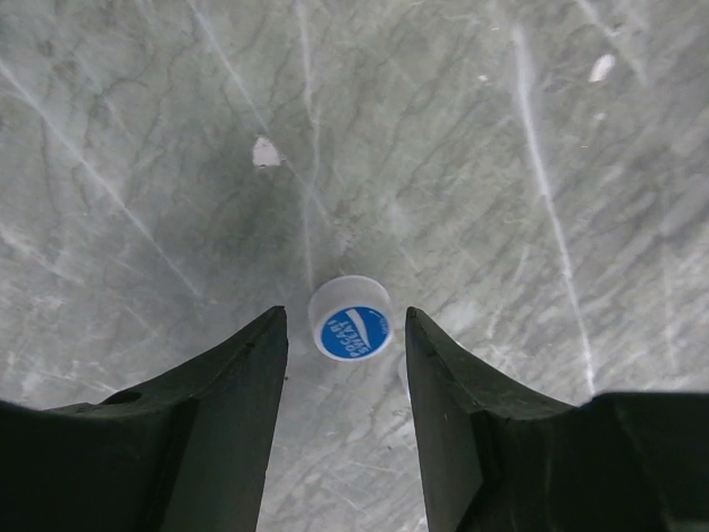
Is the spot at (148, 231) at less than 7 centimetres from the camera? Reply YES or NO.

NO

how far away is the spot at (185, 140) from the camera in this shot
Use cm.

12.9

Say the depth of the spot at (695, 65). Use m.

0.137

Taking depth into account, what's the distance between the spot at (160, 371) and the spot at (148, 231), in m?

0.063

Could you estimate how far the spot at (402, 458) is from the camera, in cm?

23.1

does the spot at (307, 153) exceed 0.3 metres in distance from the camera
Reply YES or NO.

NO

